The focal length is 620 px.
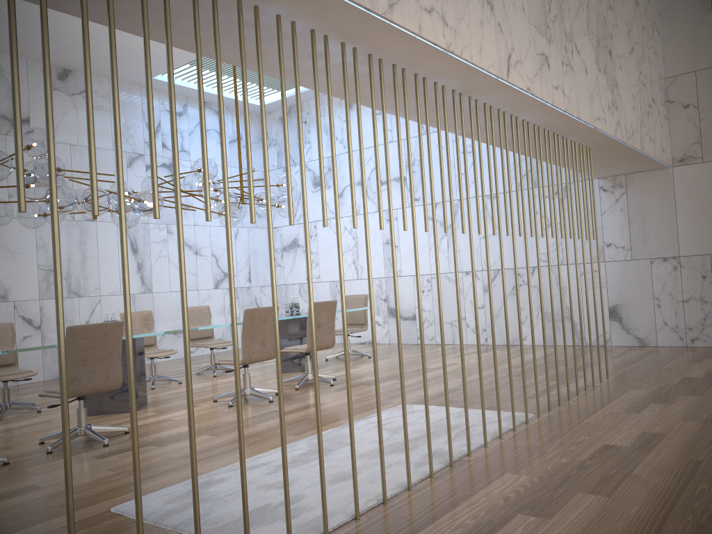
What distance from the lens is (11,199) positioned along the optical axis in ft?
30.4

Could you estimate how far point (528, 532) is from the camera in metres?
2.79

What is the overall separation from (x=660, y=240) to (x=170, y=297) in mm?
8223

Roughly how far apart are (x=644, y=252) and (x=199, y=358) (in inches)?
300

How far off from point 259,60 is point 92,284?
27.9 feet

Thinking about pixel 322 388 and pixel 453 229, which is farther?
pixel 322 388

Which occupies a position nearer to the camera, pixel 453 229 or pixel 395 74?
pixel 395 74

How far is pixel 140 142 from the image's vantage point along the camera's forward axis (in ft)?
36.4

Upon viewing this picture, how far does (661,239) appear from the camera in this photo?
868cm

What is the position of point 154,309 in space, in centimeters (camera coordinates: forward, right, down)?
(1108, -363, 77)

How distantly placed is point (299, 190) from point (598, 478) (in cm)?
1018

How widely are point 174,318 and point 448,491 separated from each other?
890 centimetres

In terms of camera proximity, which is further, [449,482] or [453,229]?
[453,229]

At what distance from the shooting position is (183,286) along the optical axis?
7.71ft

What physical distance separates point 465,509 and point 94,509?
207cm

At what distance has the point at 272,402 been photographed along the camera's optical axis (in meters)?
6.38

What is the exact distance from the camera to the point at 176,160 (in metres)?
2.36

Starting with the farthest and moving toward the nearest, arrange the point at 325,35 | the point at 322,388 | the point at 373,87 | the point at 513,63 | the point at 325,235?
the point at 325,235 > the point at 322,388 > the point at 513,63 > the point at 373,87 > the point at 325,35

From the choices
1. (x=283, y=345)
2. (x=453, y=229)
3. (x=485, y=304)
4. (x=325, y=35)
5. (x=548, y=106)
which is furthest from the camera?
(x=485, y=304)

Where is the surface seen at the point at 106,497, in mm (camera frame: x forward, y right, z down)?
(3688, -1495, 1378)

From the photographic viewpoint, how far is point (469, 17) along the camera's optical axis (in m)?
3.85

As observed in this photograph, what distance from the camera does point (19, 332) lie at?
9.24 metres

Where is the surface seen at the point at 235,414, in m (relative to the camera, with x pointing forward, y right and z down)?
(5.90, -1.16, 1.41)
